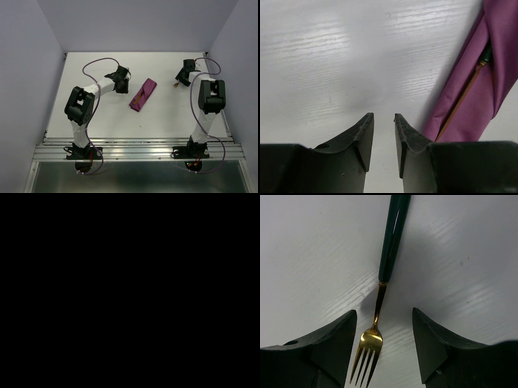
Operator: how far apart the point at column 335, row 270 and the fork near column 379, row 291
Robot: 4.9 centimetres
Operator: What's the depth to the point at column 400, row 243?
Robot: 13.9 centimetres
Operator: At what distance from the camera does the point at column 347, row 271 appear?
Robot: 15.3 centimetres
Operator: From where this photo was taken, how far away is the fork near column 379, row 291?
Robot: 15.1 centimetres
Operator: depth check: the point at column 335, row 270 vs the point at column 350, row 326, which is farther
Robot: the point at column 335, row 270
Operator: Compute the depth of the point at column 434, row 356 in camera coordinates.
Robot: 7.8 centimetres
Operator: Compare the depth of the point at column 489, row 321 and the point at column 345, row 372. Which is farther?
Robot: the point at column 489, row 321
Operator: Can you measure the point at column 434, row 356 to the point at column 400, row 243?
Robot: 9.8 centimetres
